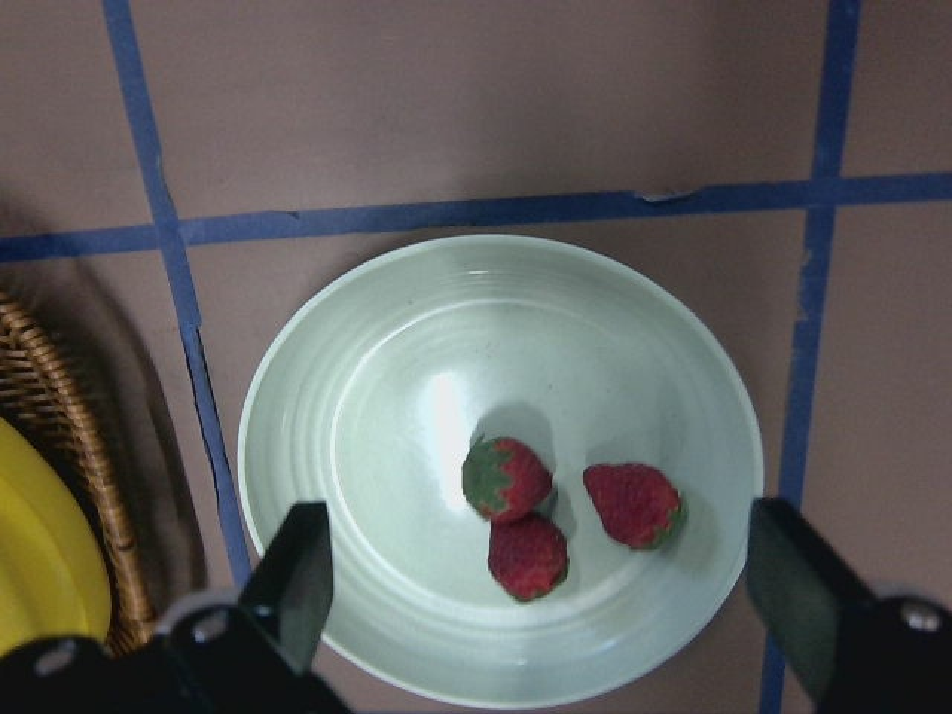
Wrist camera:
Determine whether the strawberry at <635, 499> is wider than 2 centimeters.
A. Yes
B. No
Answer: A
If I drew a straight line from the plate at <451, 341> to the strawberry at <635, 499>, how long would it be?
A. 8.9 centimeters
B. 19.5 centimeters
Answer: A
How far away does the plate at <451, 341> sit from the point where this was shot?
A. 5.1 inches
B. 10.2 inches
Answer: B
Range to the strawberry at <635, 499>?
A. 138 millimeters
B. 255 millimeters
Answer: B
